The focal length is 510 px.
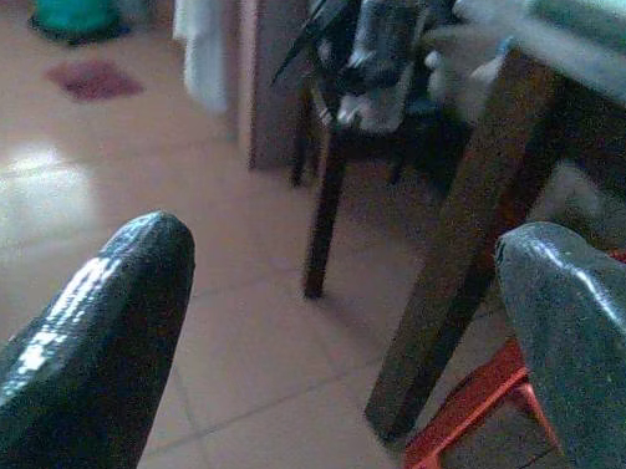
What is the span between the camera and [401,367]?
28.56 inches

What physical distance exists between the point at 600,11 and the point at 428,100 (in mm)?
518

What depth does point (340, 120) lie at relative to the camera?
2.625 ft

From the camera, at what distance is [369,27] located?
0.725m

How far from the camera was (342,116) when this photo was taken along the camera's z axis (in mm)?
796

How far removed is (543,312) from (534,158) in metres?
0.390

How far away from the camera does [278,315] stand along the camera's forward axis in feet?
3.220

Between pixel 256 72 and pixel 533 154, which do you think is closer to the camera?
pixel 533 154

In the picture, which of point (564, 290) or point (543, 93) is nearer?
point (564, 290)

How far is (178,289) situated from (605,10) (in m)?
0.382

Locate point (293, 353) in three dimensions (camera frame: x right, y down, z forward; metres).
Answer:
(-0.036, 0.216, 0.928)

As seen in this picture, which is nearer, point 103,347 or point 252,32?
point 103,347

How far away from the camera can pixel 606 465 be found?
0.069 metres

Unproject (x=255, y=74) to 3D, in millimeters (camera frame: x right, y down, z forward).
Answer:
(-133, -375, 1156)

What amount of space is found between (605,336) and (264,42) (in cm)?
114.7

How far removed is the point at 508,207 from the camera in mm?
480

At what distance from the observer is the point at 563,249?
0.085m
